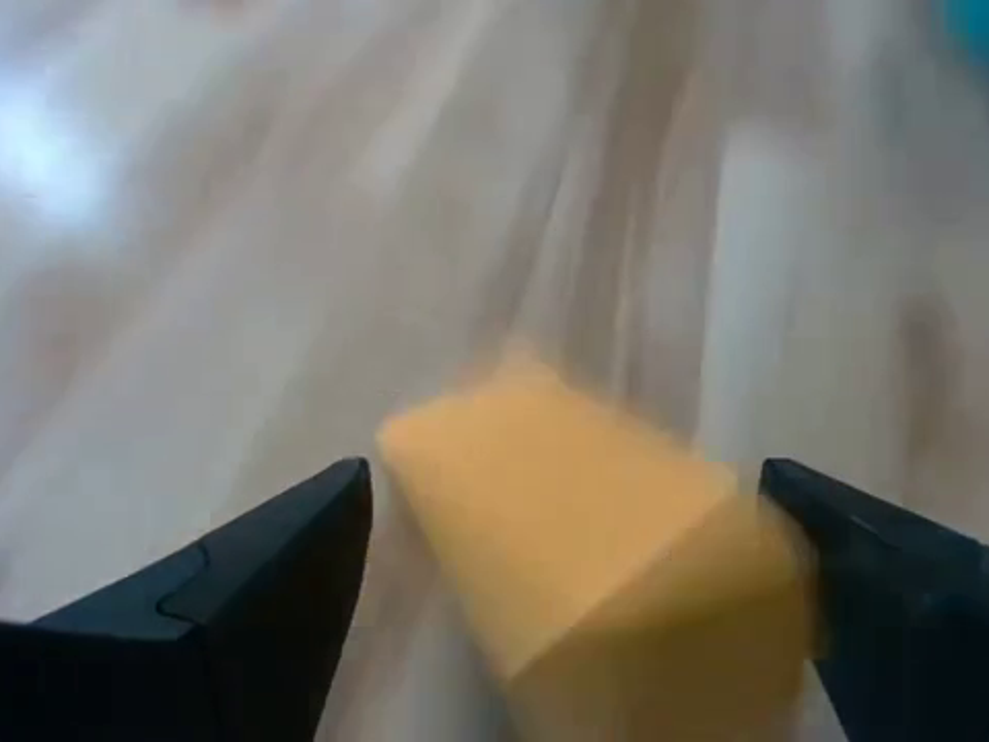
Distance from the fingertips to the long yellow-orange rectangular block: 1 in.
